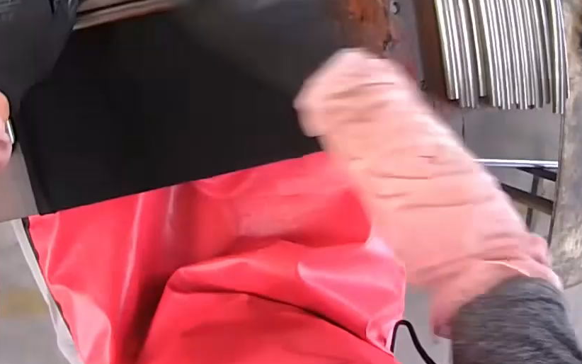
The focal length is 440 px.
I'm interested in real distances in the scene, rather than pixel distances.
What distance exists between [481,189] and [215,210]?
0.33 m

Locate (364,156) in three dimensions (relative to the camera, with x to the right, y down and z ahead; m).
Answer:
(0.054, -0.018, 0.315)

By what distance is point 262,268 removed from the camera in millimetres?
449

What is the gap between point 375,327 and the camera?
500 millimetres

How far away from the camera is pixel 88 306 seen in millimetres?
412

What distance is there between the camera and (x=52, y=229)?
0.43 m

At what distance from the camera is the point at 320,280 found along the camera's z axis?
44.4 cm

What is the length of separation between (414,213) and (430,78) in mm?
177

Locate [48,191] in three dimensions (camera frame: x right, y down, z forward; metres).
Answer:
(-0.220, 0.012, 0.354)

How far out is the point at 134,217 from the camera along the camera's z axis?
461mm

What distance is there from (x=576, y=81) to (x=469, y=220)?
1.165ft

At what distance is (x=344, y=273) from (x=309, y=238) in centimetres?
8.6

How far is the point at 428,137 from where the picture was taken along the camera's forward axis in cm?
30.6

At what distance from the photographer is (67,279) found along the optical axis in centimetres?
42.0

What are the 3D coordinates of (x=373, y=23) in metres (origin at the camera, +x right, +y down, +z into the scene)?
(0.082, -0.151, 0.395)

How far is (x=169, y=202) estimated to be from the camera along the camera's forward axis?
503mm

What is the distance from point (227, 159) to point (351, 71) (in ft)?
0.42
